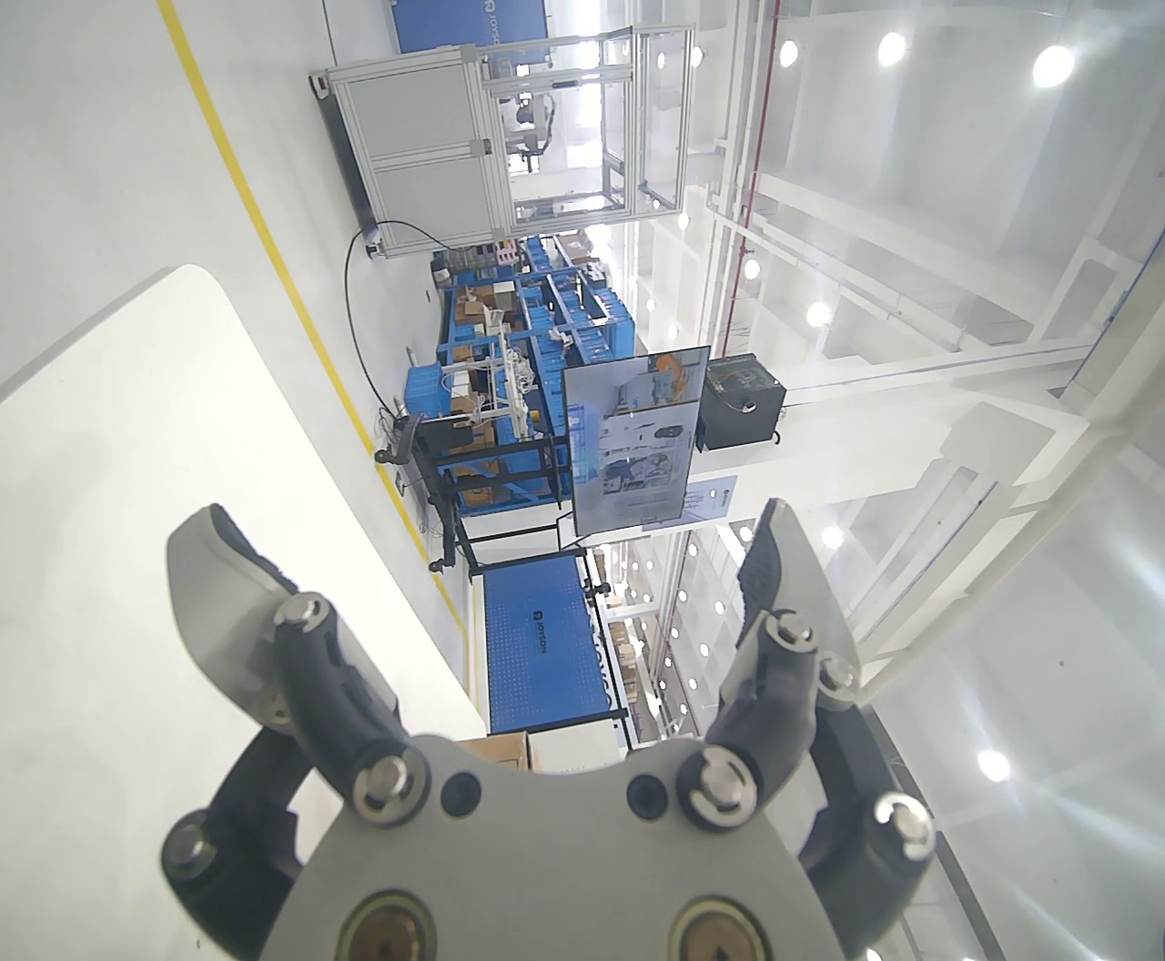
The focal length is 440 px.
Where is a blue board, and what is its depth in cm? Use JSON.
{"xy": [540, 639], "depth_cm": 373.4}
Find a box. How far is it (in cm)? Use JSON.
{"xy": [503, 749], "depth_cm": 38.1}
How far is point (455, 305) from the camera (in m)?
4.647
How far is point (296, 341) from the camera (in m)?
1.661
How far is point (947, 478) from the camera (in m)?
3.900
